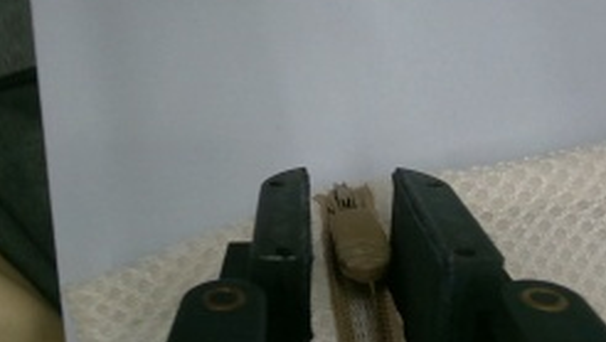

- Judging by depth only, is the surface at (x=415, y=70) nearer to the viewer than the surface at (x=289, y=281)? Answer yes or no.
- no
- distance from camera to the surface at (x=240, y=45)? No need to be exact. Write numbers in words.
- fourteen centimetres
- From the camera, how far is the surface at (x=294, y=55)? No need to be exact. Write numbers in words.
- fourteen centimetres
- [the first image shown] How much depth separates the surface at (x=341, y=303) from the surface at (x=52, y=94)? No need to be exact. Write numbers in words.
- four centimetres
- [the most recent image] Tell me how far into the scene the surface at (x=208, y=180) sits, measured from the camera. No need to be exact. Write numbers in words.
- thirteen centimetres
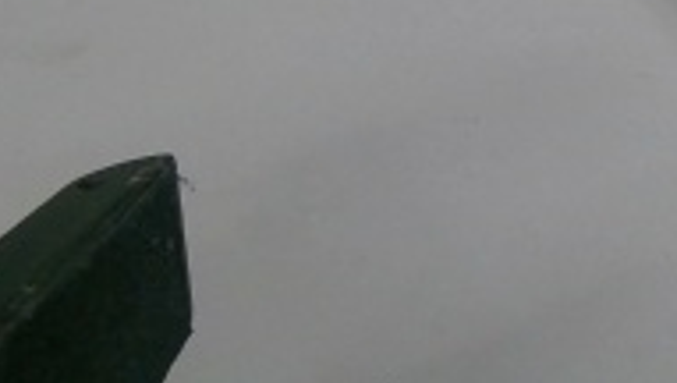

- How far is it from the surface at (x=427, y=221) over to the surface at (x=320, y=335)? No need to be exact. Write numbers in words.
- three centimetres
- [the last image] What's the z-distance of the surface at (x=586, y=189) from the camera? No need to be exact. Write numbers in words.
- seventeen centimetres
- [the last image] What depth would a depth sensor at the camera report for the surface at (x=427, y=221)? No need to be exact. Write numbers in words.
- seventeen centimetres
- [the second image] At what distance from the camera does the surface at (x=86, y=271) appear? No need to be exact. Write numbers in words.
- eight centimetres
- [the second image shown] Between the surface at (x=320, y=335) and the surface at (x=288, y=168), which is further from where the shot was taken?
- the surface at (x=288, y=168)
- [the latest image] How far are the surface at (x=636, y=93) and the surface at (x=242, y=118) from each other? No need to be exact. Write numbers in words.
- ten centimetres
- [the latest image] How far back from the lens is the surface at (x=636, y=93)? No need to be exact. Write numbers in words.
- nineteen centimetres
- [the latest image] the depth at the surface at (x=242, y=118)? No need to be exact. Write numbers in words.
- twenty centimetres
